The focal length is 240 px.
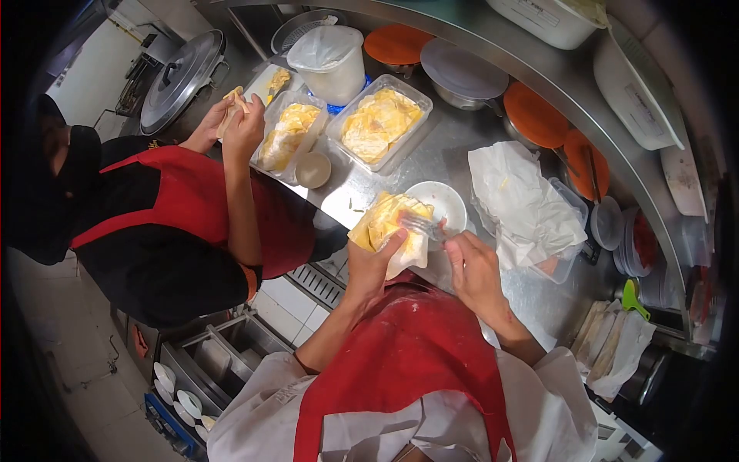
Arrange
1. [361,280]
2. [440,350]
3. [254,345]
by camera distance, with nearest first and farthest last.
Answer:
[440,350]
[361,280]
[254,345]

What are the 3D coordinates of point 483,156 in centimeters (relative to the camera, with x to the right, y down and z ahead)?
(24.5, -16.9, 46.2)

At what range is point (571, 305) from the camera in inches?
19.91

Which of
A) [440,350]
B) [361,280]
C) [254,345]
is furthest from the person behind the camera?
[254,345]

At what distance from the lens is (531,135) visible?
451 millimetres

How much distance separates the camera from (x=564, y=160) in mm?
422

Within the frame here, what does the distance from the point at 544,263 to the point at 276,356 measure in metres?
0.637

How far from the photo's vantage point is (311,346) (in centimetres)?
35.8

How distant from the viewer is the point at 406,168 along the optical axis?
574mm

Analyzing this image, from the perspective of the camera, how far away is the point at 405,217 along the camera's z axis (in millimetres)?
306

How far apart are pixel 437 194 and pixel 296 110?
0.459 metres

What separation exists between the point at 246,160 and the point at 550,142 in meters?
0.681

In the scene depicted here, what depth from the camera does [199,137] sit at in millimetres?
371

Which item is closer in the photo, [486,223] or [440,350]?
[440,350]

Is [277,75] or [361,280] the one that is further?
[277,75]

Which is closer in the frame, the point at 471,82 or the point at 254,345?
the point at 471,82

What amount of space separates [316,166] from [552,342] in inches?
33.23

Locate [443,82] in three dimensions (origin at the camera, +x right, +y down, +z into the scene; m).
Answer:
(0.169, -0.354, 0.458)

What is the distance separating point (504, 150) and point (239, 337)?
5.611 ft

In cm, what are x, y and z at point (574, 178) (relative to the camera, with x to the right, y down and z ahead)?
(52.4, -14.2, 43.5)

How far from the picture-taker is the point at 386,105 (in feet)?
1.802

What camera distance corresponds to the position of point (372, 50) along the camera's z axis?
0.513m

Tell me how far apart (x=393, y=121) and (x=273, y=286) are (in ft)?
4.437
